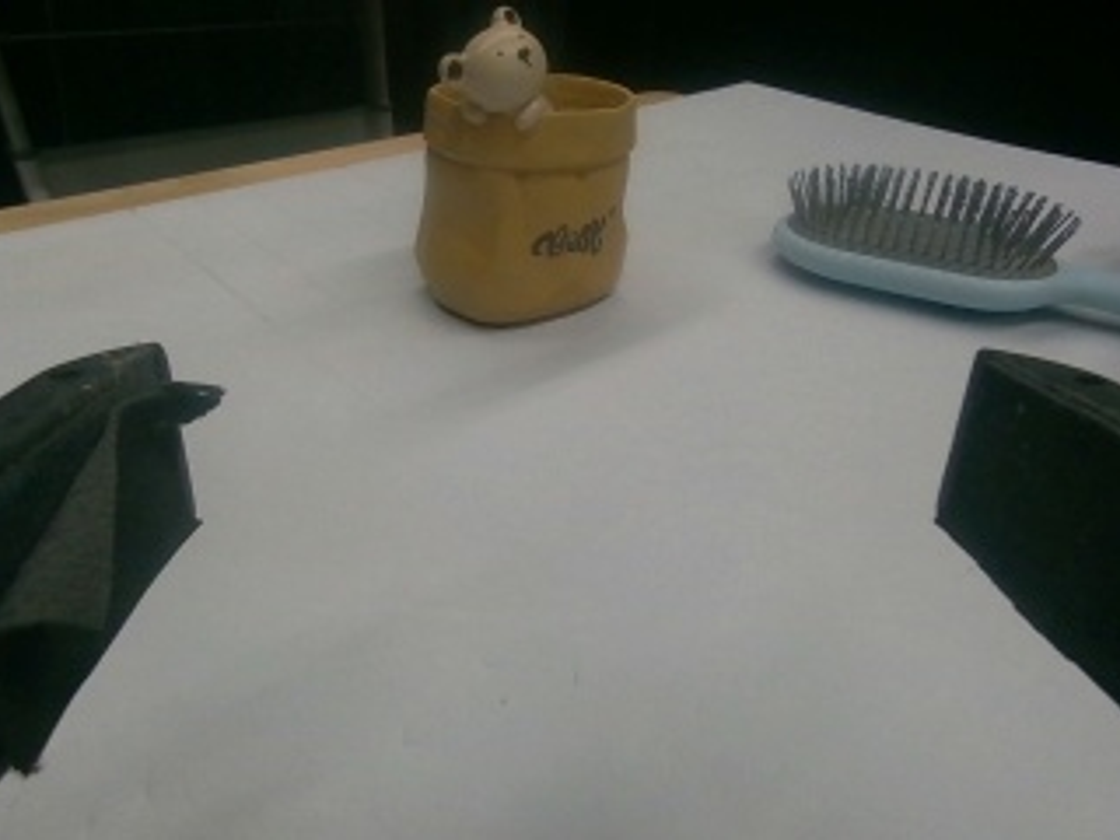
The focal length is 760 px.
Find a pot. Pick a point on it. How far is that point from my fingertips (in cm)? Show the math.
Where the fingertips would meet: at (562, 387), depth ≈ 10.8 cm
Pot: at (530, 194), depth ≈ 34.8 cm
Forward = object depth - fingertip depth = 34.8 - 10.8 = 24.0 cm
Right of the fingertips ≈ -0.4 cm
Down from the fingertips ≈ -9.9 cm
Total distance = sqrt(forward^2 + right^2 + down^2) = sqrt(24.0^2 + (-0.4)^2 + (-9.9)^2) = 26.0 cm
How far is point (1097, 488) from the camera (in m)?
0.071
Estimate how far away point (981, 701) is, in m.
0.215
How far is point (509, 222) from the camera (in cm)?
35.5
